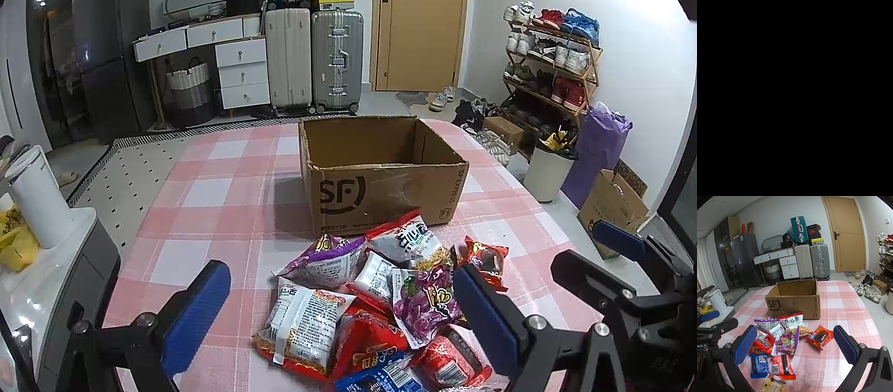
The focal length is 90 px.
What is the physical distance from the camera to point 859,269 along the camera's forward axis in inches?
87.05

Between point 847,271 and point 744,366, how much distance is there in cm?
288.6

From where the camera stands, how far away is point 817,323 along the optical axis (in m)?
0.341

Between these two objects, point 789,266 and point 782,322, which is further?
point 789,266

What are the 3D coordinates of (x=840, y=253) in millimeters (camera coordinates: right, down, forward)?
(1248, -1128, 2166)

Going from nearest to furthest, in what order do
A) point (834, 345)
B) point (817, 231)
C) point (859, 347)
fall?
1. point (859, 347)
2. point (834, 345)
3. point (817, 231)

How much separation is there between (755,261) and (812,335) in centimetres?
243.5

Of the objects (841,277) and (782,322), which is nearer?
(782,322)

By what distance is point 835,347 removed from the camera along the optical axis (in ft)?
0.756

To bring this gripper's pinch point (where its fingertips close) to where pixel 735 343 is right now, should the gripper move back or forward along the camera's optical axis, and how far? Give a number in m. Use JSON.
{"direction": "back", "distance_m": 0.061}

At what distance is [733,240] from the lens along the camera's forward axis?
6.349 ft

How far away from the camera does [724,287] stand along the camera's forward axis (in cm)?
292.1

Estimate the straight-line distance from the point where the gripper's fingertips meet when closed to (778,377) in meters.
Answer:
0.165

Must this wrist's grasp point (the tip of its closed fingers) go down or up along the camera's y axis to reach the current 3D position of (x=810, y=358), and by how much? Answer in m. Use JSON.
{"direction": "down", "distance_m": 0.141}

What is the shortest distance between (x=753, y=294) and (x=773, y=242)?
1.553 meters

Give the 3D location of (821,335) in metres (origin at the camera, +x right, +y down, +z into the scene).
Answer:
(0.083, 0.127, 0.259)

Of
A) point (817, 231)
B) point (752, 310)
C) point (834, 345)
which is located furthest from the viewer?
point (817, 231)

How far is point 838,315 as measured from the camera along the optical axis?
1.162ft

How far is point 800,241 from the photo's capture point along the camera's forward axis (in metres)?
1.841

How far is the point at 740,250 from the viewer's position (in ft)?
6.820

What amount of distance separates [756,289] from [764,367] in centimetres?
243.0

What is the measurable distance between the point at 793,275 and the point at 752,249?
4.685ft

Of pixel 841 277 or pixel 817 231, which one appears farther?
pixel 841 277

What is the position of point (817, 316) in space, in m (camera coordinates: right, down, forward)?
(0.089, 0.088, 0.350)

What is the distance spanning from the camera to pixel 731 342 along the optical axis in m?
0.304

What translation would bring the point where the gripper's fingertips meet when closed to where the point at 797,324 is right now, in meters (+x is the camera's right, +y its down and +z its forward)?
(0.007, 0.057, 0.177)

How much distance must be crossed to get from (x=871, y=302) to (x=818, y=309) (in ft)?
4.167
